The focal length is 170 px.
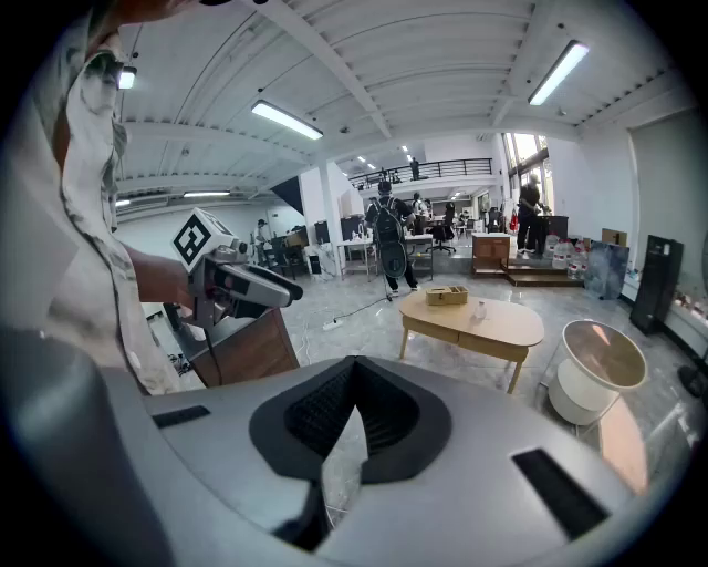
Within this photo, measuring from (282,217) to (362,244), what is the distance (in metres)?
4.68

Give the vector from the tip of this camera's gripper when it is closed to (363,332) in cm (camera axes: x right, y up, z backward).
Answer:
(7.7, -58.0, -167.5)

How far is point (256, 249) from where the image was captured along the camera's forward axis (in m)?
5.26

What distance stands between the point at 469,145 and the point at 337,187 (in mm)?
7483

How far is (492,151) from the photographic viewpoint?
18.393 ft

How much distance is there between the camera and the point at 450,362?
3.883ft

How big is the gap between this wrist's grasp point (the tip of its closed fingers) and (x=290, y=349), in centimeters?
95.3

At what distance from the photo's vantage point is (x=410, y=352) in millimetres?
1393

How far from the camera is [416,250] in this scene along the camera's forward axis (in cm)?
320.7

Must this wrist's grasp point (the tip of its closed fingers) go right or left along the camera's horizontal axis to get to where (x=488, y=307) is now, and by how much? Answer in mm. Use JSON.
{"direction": "right", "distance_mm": 962}

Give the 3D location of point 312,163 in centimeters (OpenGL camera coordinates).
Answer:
(-106.3, 267.2, -348.8)

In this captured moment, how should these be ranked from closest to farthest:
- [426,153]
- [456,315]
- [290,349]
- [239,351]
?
1. [239,351]
2. [290,349]
3. [456,315]
4. [426,153]

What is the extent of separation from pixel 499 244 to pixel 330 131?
12.056 feet

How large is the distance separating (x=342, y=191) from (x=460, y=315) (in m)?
4.64

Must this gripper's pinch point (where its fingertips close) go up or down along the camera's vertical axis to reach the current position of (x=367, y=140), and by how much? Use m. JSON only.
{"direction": "up", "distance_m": 2.824}

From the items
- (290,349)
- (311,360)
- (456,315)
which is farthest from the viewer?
(311,360)

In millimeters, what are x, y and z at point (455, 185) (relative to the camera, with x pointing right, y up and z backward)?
(4875, 4461, -7027)

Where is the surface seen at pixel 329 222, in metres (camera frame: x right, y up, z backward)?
(-0.656, 1.250, -3.791)

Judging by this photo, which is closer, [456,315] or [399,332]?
[456,315]

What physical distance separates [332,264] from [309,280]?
71.1 cm

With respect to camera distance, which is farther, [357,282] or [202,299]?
[357,282]

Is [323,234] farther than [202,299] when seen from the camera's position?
Yes

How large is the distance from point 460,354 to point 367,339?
0.90m

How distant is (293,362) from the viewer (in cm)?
89.8

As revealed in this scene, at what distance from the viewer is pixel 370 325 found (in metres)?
1.92

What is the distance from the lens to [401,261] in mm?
2132

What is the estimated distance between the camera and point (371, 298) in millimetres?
2610
